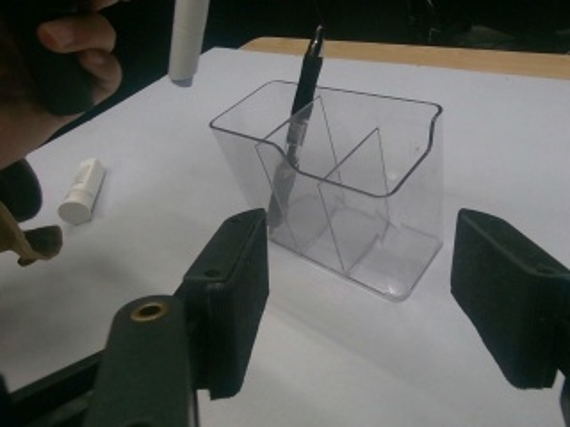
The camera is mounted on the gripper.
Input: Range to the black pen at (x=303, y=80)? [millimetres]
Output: Roughly 237 millimetres.
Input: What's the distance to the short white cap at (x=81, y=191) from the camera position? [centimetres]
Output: That's 39.8 centimetres.
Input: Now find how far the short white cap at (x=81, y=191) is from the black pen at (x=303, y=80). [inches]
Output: They're about 10.7 inches apart.
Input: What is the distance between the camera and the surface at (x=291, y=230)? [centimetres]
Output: It's 26.0 centimetres away.
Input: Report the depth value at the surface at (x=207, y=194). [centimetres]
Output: I'd say 37.1 centimetres.
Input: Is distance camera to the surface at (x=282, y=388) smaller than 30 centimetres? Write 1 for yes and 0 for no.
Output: 1
